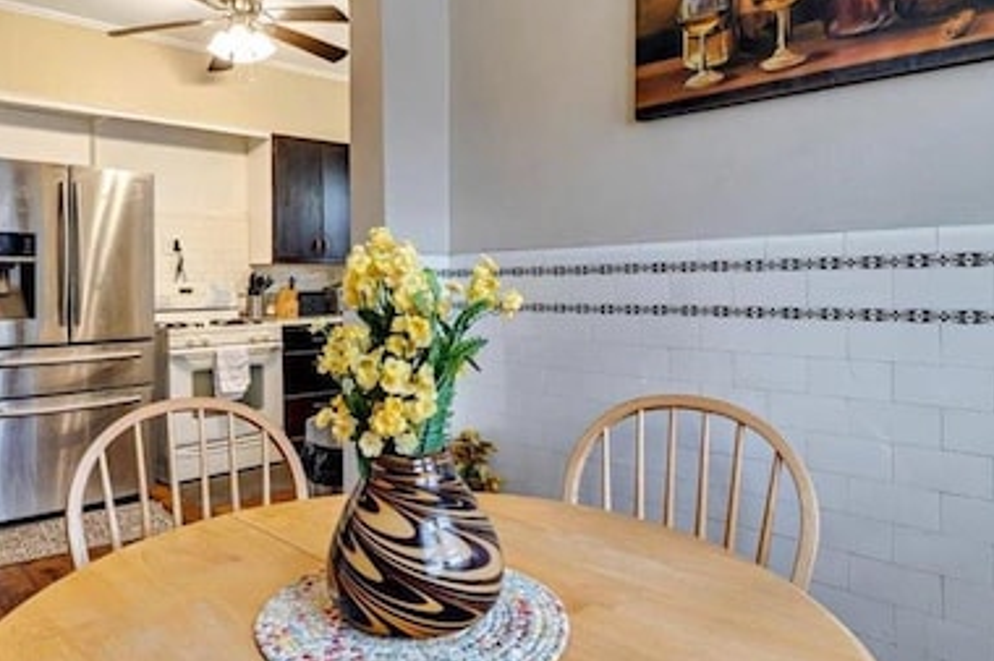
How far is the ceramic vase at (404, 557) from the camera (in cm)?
84.7
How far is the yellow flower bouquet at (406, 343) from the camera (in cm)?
86.7
